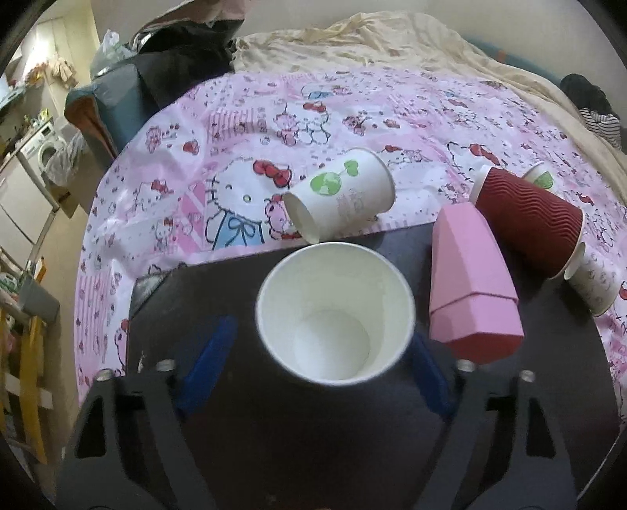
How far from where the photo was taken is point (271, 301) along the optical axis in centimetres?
11.6

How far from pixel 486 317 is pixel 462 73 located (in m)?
1.061

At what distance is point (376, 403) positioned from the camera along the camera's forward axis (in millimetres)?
134

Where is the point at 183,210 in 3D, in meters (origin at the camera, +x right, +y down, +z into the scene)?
(-0.140, -0.044, 0.229)

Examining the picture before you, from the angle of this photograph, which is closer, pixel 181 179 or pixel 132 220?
pixel 132 220

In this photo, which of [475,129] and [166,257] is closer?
[166,257]

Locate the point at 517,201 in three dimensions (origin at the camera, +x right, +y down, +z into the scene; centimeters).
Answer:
(19.4, -4.8, 16.7)

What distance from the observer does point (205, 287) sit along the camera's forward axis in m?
0.190

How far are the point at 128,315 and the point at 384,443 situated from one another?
0.774 ft

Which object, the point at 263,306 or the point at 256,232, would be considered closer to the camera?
the point at 263,306

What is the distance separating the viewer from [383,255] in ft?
0.678

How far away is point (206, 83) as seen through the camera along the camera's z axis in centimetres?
37.4

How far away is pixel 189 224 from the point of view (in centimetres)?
22.3

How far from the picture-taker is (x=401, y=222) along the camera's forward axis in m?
0.232

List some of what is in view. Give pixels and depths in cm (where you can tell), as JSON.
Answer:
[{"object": "pink box", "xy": [470, 289], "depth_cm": 11.7}, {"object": "red ribbed cup", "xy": [529, 219]}, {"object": "white paper cup", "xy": [332, 314], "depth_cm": 14.6}, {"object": "green-logo cup", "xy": [344, 196], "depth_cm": 18.4}, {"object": "black table", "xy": [298, 442], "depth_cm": 12.0}, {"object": "patterned cup", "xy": [595, 283]}]

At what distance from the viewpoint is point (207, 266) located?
0.665 feet

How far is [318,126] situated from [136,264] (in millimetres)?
321

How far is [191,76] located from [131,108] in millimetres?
520
